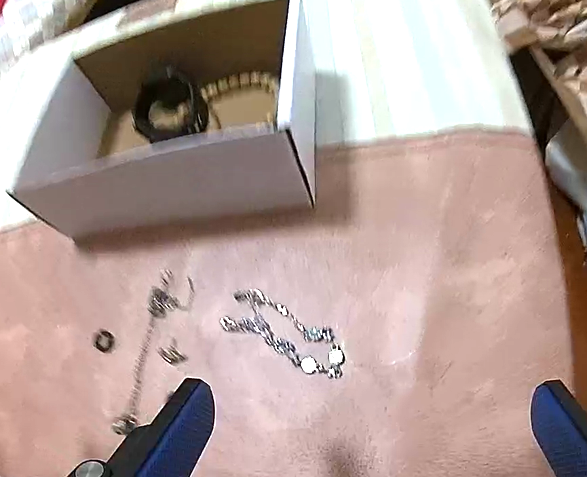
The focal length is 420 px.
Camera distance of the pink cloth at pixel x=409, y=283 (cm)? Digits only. 20.8
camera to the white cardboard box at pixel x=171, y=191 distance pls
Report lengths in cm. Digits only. 22.3
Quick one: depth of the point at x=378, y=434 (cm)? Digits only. 17.9
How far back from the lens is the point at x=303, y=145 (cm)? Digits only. 21.1
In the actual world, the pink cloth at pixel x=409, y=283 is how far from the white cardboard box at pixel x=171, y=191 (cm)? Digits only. 13.7
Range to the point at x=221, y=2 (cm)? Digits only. 36.8
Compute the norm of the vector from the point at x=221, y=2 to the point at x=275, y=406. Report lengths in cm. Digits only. 36.8
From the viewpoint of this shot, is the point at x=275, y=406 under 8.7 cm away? no
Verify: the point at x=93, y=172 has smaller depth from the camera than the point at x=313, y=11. yes
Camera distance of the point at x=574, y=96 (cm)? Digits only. 47.4
